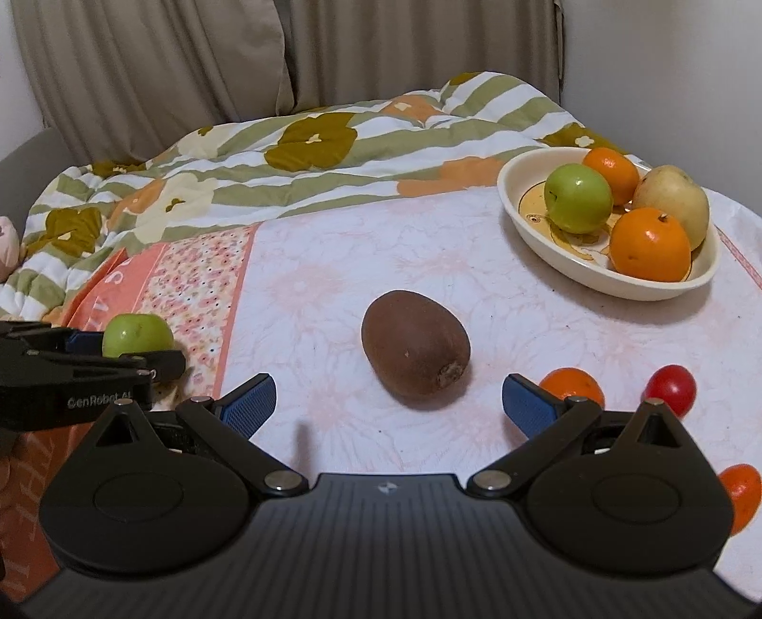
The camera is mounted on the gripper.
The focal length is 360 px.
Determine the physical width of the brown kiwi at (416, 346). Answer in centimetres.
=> 4.8cm.
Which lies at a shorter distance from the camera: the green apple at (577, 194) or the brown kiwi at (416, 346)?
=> The brown kiwi.
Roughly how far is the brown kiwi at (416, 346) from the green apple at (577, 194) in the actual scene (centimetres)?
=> 16.4cm.
